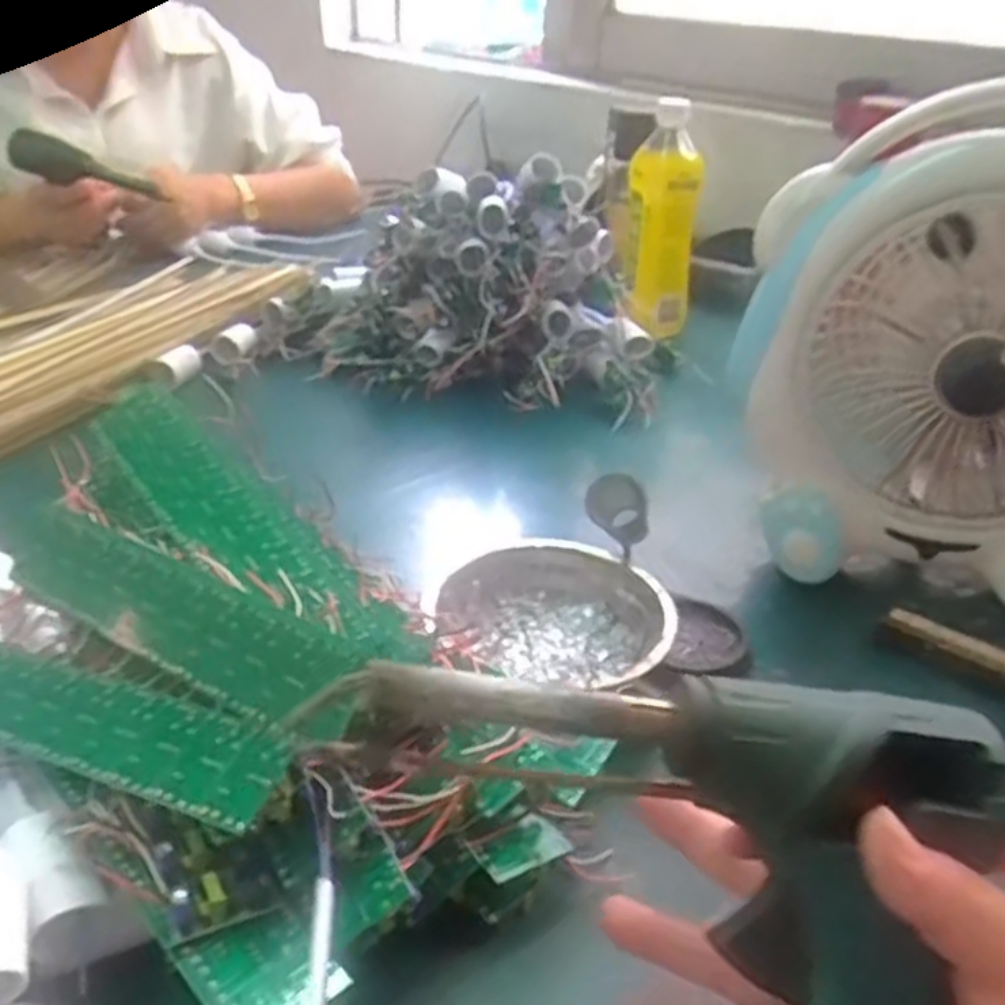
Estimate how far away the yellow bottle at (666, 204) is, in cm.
89.1
